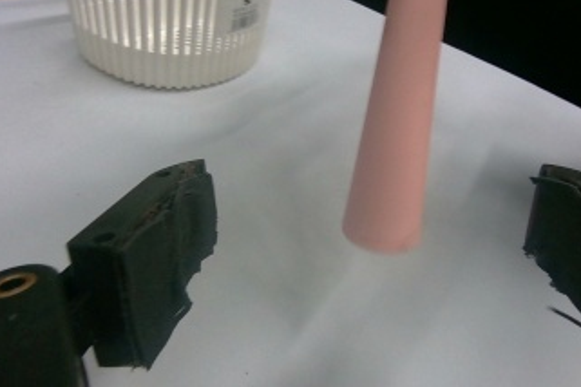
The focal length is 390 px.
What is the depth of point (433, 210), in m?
0.27
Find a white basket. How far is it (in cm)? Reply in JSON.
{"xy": [169, 9], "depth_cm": 24.4}
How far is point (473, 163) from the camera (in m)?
0.33
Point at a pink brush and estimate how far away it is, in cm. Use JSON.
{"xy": [384, 208], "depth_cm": 14.7}
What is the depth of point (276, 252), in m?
0.21
